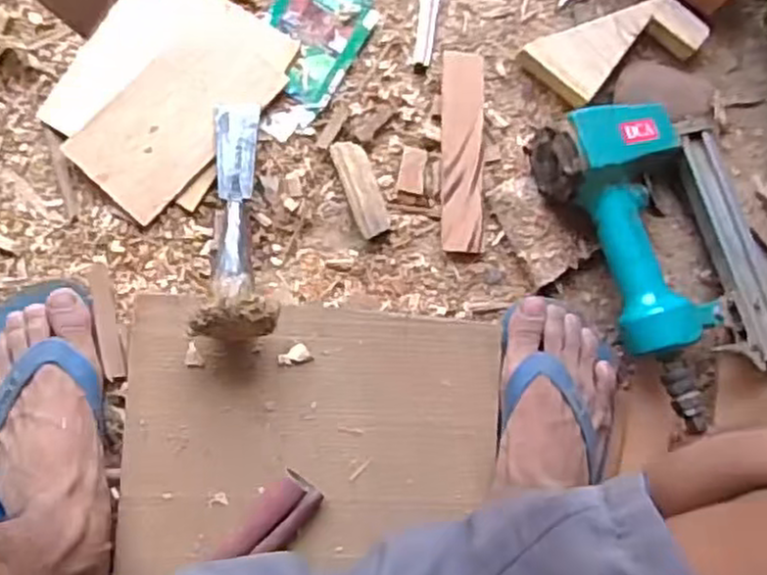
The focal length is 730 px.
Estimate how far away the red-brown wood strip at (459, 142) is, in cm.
59.9
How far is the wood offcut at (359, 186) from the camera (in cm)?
58.9
